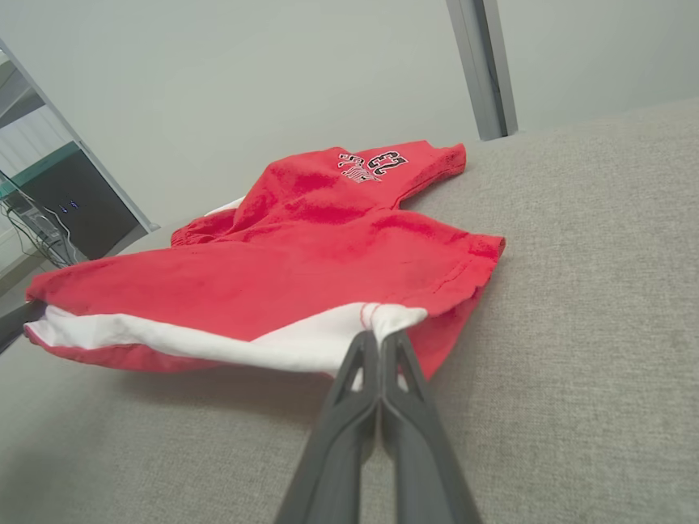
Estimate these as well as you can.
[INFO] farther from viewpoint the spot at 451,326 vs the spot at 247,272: the spot at 247,272
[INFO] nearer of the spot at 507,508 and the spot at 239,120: the spot at 507,508
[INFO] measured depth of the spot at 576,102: 626 millimetres
